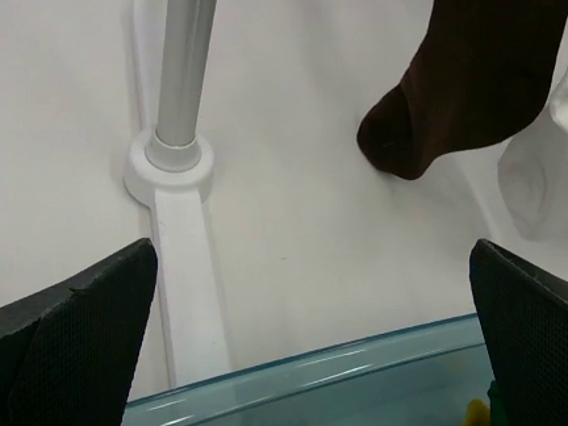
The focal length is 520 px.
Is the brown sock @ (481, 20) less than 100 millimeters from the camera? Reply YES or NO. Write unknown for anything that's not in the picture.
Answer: NO
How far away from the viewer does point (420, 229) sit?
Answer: Around 383 millimeters.
